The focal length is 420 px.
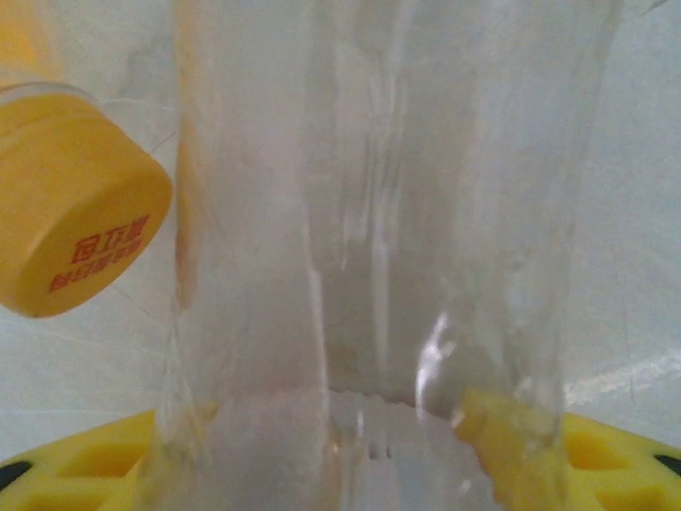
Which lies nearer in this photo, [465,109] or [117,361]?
[465,109]

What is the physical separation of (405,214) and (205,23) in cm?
5.7

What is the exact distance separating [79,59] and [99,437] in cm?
7.9

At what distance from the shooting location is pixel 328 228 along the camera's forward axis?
0.291ft

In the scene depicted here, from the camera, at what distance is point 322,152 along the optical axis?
0.086 meters

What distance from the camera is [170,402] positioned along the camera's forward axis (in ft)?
0.335

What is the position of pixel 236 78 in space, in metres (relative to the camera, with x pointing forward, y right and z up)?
(0.087, -0.020, 0.037)

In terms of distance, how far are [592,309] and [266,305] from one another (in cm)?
7.0

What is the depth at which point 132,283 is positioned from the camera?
99 mm

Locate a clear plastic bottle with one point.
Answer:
[362, 213]

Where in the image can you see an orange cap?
(75, 213)

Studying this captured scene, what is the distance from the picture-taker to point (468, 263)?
0.087 meters

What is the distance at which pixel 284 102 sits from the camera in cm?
8.6

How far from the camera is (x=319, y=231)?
8.9 cm

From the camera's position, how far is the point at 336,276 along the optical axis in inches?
3.54

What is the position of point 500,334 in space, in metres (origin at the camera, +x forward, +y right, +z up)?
(0.089, 0.035, -0.017)

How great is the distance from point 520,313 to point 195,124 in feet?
0.264
